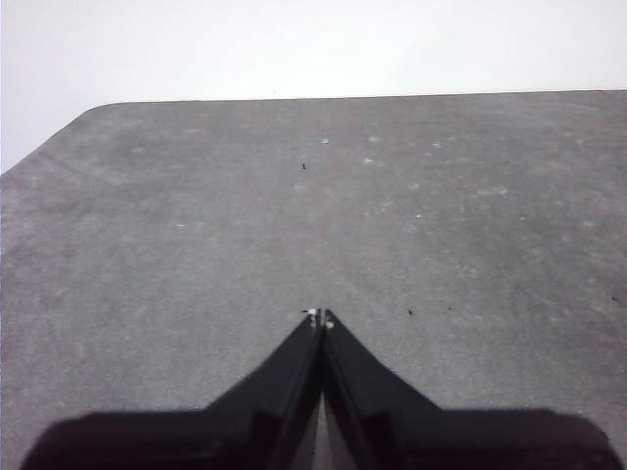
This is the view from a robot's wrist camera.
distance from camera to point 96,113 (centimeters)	70.8
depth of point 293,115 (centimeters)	68.0
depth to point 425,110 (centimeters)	68.8
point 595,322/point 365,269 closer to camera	point 595,322
